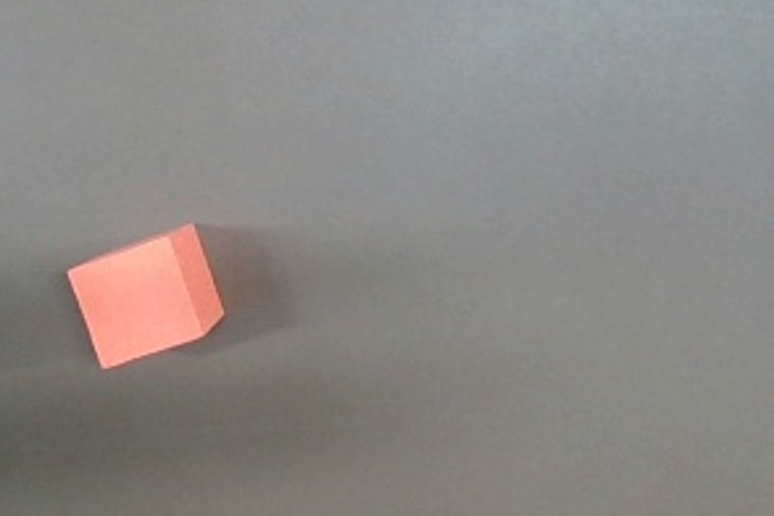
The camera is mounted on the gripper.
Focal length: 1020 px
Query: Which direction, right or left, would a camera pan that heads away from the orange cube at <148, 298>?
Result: right
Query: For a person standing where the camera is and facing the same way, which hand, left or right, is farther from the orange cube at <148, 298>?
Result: right
